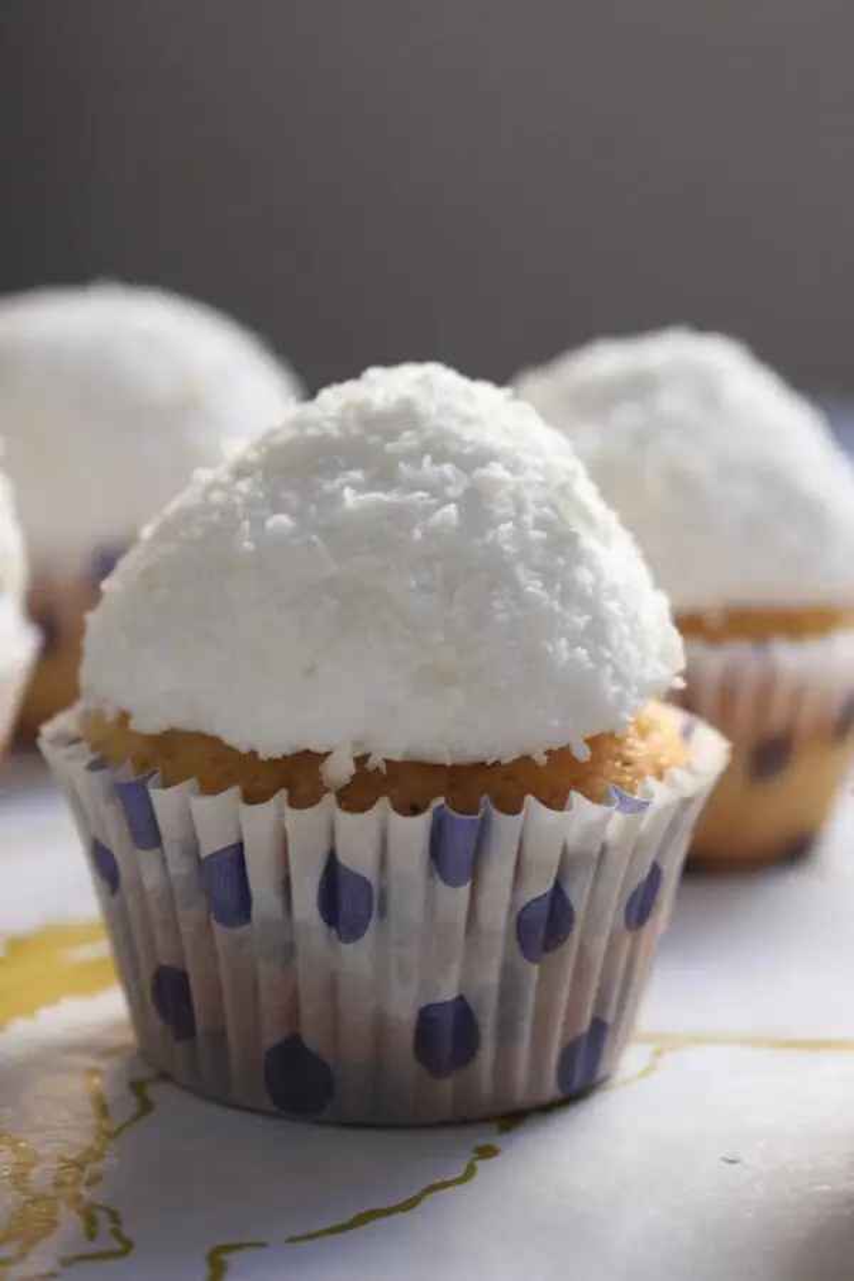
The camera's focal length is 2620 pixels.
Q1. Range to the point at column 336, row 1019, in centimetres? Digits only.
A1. 26.7

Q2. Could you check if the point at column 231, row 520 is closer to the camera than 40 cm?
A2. Yes.

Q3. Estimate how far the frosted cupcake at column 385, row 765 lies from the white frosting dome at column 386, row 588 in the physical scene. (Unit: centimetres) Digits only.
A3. 1.7

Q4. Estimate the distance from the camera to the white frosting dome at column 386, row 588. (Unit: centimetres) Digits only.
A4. 25.8

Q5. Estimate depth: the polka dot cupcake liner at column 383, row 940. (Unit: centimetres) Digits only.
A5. 26.2

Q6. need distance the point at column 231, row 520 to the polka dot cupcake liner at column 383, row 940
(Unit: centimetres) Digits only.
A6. 4.5

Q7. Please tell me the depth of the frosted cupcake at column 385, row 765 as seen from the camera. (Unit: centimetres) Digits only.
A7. 25.8

